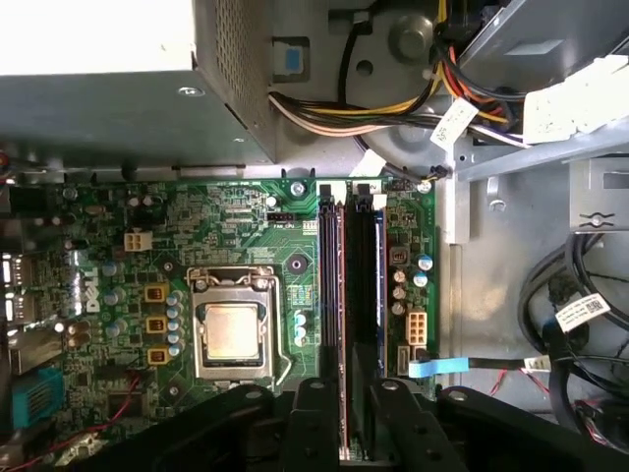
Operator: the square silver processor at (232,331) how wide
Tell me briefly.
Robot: My estimate is 31 millimeters.
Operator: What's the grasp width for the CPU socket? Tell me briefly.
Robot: It measures about 47 millimeters.
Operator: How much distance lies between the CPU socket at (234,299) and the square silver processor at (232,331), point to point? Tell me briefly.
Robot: 19 millimeters
